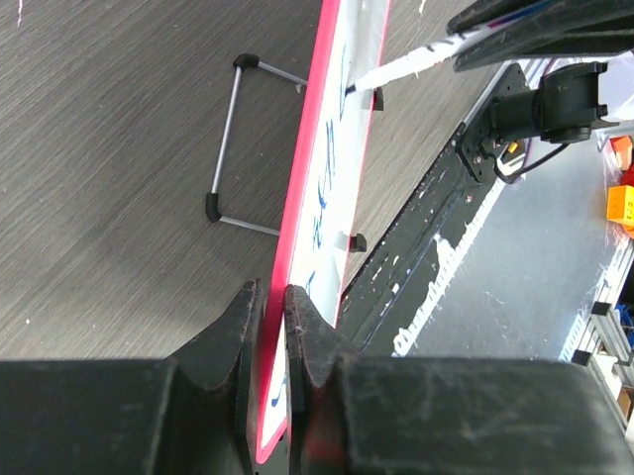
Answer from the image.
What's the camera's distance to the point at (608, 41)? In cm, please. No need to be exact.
Approximately 21 centimetres.

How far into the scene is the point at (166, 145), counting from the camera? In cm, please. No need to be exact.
I'd estimate 35 centimetres.

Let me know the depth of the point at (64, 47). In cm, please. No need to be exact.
That's 30 centimetres.

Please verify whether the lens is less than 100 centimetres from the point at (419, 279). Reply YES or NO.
YES

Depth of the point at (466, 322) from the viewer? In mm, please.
612 millimetres.

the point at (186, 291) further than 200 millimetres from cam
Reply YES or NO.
YES

